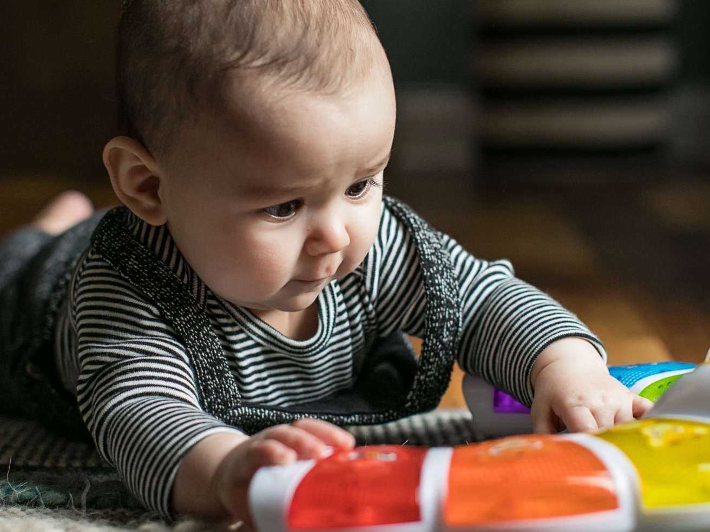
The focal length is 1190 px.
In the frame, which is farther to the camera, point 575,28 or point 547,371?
point 575,28

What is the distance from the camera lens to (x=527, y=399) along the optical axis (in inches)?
27.0

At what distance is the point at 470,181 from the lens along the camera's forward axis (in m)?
2.37

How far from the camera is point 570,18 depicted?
2448 millimetres

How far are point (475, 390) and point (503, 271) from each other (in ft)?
0.27

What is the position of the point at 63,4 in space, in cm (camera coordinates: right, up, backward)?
(-70, 62, -281)

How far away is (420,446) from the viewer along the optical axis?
72 centimetres

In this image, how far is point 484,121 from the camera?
2530mm

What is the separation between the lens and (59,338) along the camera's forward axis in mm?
773

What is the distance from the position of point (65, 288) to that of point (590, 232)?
0.97 m

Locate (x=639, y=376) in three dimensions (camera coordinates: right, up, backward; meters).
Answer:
(0.16, -0.06, -0.68)

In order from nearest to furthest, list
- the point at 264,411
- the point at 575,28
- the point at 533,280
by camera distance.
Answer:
the point at 264,411 → the point at 533,280 → the point at 575,28

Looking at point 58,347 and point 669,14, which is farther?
point 669,14

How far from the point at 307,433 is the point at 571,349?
21 centimetres

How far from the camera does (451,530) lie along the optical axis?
1.50 ft

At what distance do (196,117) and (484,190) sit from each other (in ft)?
5.41

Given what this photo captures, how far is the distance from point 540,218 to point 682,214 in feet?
0.68

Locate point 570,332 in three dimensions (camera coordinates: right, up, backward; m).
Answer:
(0.12, -0.04, -0.68)

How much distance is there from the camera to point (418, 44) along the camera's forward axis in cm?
272

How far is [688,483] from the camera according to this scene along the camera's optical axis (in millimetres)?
469

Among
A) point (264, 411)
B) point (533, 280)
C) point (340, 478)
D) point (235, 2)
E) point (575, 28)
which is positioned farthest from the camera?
point (575, 28)

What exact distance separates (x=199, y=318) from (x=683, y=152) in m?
2.30

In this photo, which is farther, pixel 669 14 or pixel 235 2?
pixel 669 14
